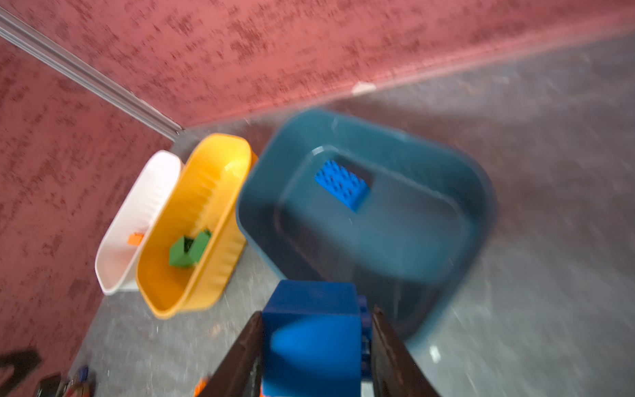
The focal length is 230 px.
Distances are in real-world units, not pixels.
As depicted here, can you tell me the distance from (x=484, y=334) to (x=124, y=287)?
1.624ft

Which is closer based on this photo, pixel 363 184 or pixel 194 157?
pixel 363 184

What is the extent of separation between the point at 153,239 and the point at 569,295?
49.4cm

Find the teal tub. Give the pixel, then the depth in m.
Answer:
(481, 194), 0.164 m

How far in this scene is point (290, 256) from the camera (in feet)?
0.890

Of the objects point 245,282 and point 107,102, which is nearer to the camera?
point 245,282

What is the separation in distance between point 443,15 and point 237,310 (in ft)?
1.363

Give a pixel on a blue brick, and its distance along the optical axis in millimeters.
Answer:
(310, 346), 83 millimeters

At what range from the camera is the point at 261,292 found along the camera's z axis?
0.990ft

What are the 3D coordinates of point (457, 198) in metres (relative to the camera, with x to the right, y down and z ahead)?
(0.127, 0.000, 0.213)

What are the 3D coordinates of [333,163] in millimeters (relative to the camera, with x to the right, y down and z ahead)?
(19, -41, 286)

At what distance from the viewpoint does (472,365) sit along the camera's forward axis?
18.1 centimetres

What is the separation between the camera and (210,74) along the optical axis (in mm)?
426

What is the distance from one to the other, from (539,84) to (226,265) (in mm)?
400

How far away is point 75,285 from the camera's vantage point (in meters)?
0.514

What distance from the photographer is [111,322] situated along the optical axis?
458mm

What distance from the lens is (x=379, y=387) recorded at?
0.078 metres

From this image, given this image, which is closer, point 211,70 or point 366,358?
point 366,358

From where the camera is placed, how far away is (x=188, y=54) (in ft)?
1.283
